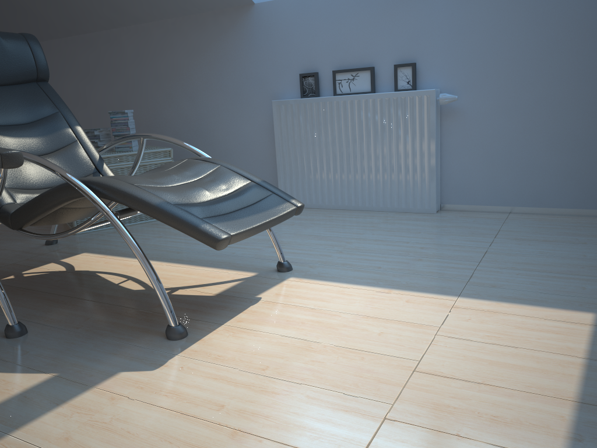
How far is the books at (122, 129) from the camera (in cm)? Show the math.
Edges: (120, 110), (126, 152)
Actual size: about 30.7 cm
Size in pixels = sqrt((126 - 120)^2 + (152 - 110)^2) = 42 px
Focal length: about 520 px
Distance from the camera = focal length * actual size / size in pixels = 520 * 30.7 / 42 = 380.1 cm
